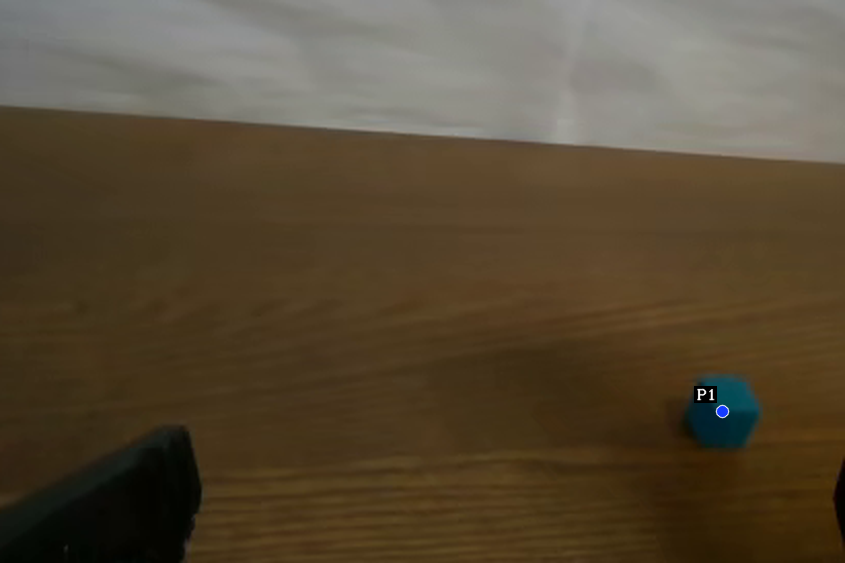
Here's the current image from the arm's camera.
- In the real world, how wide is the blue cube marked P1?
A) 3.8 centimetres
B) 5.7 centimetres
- A)
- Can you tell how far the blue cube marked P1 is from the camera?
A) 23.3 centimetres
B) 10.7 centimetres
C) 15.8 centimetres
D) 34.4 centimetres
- D)
